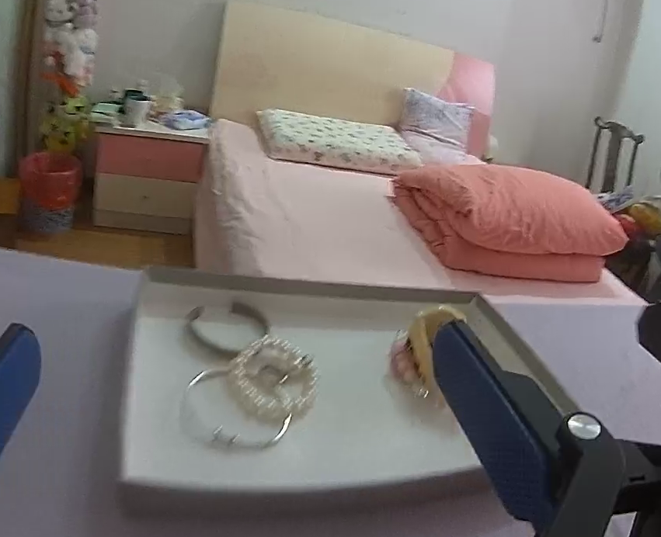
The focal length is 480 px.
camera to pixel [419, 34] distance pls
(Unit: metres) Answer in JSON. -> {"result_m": 2.2}
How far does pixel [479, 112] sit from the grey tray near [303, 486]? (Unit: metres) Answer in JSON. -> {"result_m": 2.6}
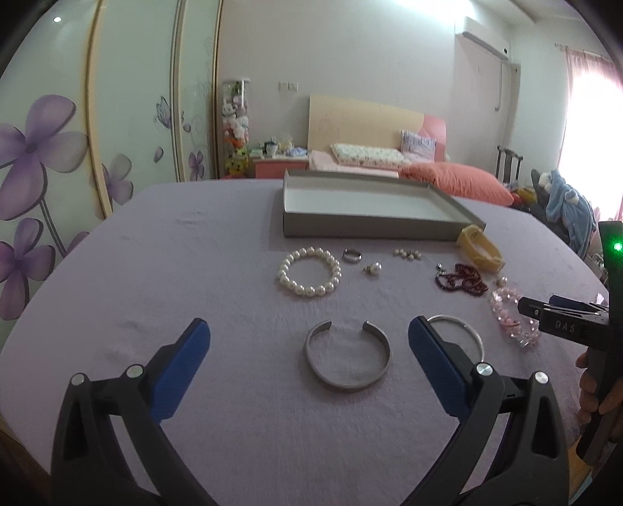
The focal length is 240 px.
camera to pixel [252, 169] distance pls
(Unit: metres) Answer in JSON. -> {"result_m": 2.0}
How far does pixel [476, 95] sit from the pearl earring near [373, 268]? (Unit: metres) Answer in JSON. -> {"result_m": 3.1}
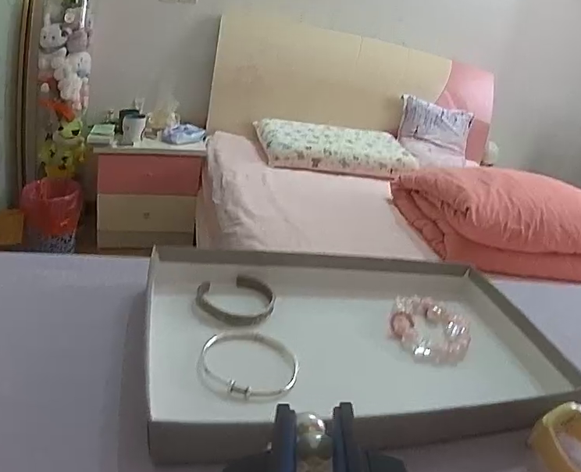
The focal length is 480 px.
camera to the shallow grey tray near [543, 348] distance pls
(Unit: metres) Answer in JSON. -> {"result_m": 0.4}
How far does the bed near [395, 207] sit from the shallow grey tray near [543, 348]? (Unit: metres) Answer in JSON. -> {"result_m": 1.4}
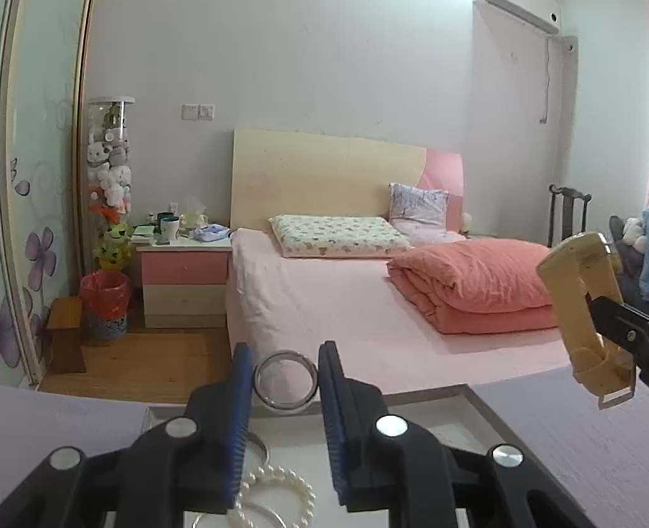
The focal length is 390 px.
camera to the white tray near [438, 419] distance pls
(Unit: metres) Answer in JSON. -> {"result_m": 0.4}
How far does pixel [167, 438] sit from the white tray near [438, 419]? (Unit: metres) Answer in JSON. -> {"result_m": 0.4}
